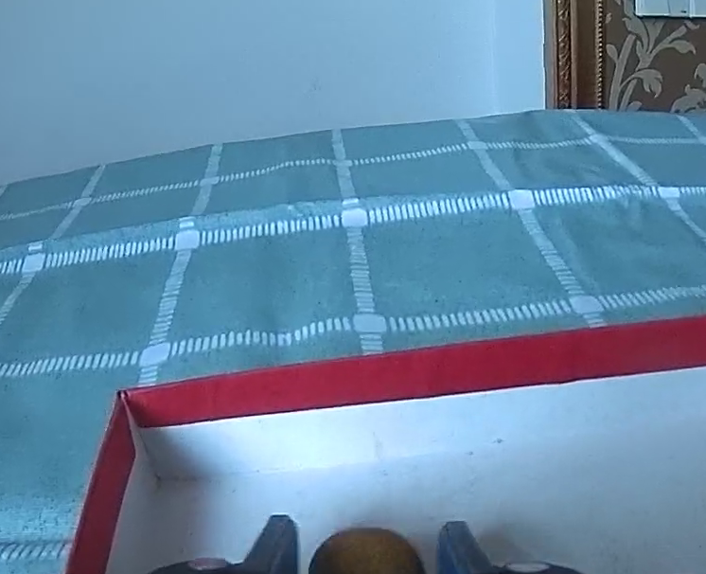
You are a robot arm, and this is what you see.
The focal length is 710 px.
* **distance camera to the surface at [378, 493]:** 194 millimeters
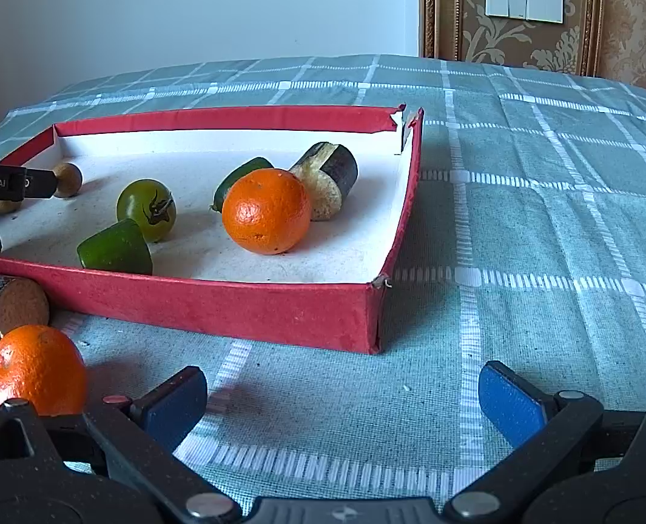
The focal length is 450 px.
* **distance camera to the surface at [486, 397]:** 131 millimeters
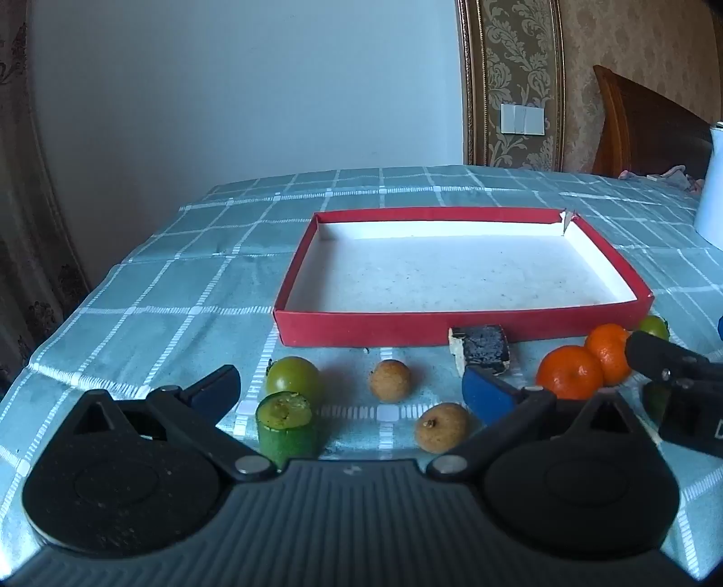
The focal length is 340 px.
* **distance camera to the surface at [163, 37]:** 599 millimeters
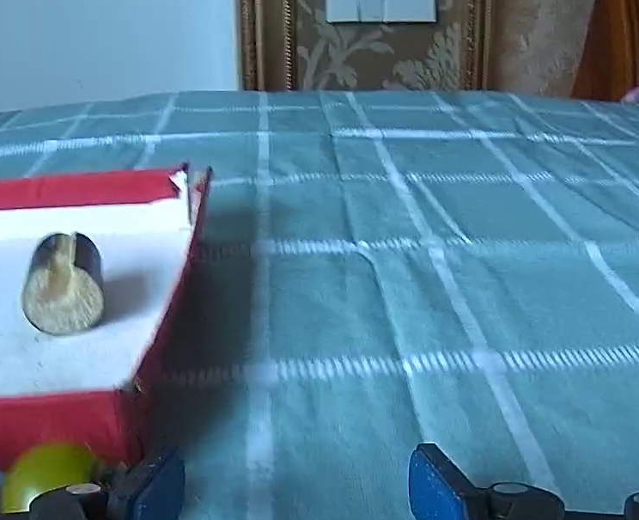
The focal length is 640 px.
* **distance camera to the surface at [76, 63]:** 852 millimeters
